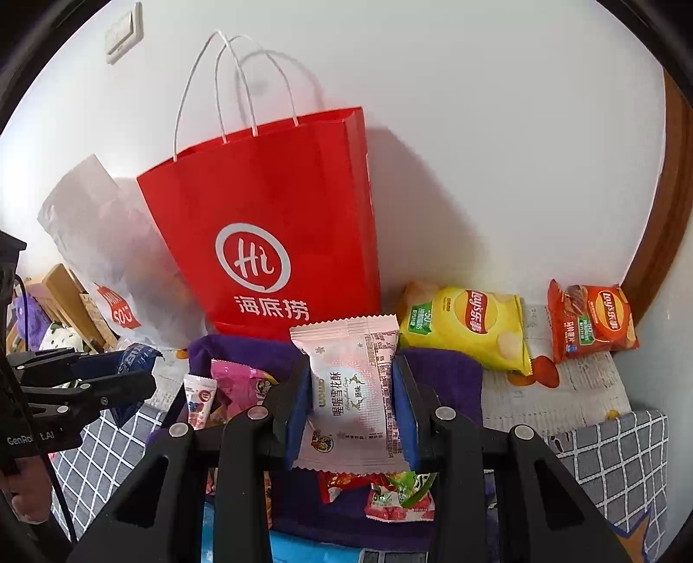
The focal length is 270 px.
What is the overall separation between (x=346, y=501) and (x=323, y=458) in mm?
154

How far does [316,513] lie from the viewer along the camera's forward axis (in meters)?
0.18

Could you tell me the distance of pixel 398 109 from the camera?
0.734ft

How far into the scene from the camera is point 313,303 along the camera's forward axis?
0.27m

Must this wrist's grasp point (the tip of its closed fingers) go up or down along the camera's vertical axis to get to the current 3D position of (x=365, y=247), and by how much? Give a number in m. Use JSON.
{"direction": "up", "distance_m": 0.078}

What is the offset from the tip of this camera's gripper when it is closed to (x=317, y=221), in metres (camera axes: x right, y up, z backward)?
(-0.028, 0.094, -0.073)

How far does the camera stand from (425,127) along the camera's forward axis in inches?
9.14

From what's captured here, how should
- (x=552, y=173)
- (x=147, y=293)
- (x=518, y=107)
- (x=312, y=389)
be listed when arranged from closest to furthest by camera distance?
1. (x=312, y=389)
2. (x=518, y=107)
3. (x=552, y=173)
4. (x=147, y=293)

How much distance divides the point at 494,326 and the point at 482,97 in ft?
0.88

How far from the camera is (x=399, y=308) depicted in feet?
1.10

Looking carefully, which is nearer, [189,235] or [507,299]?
[189,235]

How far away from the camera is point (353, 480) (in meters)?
0.19

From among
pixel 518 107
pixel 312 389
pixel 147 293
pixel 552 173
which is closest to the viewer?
pixel 312 389

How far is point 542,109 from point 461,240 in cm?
20.3

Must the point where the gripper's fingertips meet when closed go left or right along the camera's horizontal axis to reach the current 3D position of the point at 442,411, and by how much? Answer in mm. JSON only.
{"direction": "right", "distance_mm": 29}

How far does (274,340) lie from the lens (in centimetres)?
32.6

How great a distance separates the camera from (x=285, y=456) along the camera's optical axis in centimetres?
6.5

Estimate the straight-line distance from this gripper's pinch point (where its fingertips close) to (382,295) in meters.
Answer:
0.26

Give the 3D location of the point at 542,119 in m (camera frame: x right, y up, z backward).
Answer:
(0.211, 0.195, -0.190)

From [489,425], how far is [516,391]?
0.06m

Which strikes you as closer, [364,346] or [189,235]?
[364,346]

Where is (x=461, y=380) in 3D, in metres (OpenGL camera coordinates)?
(0.113, -0.089, -0.252)

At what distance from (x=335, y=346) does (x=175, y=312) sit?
0.32m

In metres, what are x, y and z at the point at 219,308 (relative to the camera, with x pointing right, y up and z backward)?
(-0.170, -0.017, -0.311)

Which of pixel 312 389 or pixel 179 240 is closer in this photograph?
pixel 312 389

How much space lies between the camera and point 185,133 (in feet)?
0.81

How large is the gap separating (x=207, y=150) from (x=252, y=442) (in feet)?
0.68
